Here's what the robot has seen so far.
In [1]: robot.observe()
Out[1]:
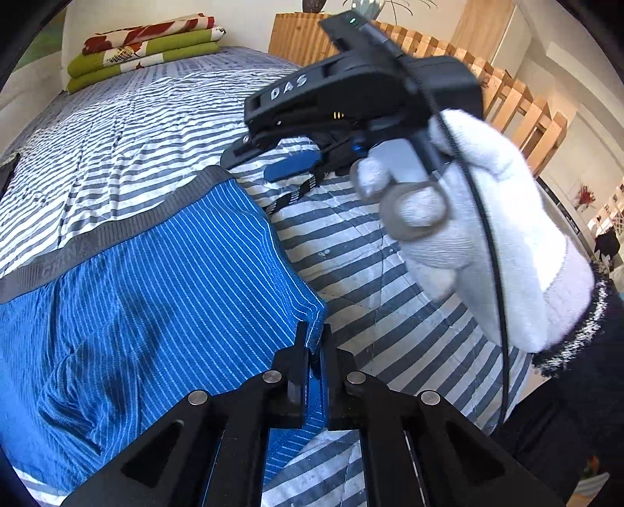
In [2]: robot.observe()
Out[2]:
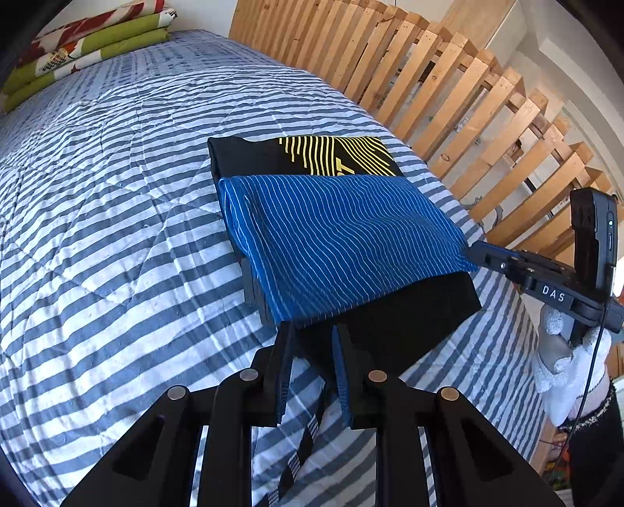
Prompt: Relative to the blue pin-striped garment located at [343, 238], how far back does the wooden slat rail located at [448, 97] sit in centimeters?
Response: Something like 11.2cm.

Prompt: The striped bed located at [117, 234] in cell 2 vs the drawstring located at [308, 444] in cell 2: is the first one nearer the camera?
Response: no

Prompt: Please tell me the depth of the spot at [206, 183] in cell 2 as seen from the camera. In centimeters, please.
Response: Depth: 19.7cm.

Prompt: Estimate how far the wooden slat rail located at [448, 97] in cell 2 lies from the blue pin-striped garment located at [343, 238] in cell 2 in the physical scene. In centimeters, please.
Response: Around 36.0cm, point to point.

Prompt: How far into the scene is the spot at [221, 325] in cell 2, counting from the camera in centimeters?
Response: Depth: 14.7cm.

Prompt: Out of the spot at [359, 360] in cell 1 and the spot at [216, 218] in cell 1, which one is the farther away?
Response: I think the spot at [216, 218] in cell 1.

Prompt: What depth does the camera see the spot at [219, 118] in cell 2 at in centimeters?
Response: Roughly 25.4cm.

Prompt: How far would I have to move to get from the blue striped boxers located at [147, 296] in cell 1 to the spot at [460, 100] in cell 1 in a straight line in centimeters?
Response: About 21.8cm apart.

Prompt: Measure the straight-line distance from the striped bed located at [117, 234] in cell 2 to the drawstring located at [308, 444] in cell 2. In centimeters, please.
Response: It's about 21.2cm.

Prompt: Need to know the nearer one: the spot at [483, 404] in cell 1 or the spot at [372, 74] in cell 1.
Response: The closer one is the spot at [372, 74] in cell 1.

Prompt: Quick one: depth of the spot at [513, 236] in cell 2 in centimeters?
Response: Approximately 30.2cm.

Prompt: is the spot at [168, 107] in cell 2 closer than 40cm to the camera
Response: yes

